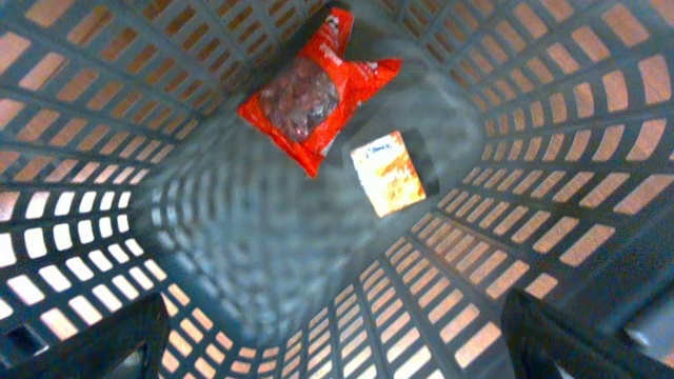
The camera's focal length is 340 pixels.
In the pointing direction, the distance still to close between the jaws and the red bag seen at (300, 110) is 250 mm.
In the left-right direction, the red bag is displaced from the claw by 35 mm to the left.
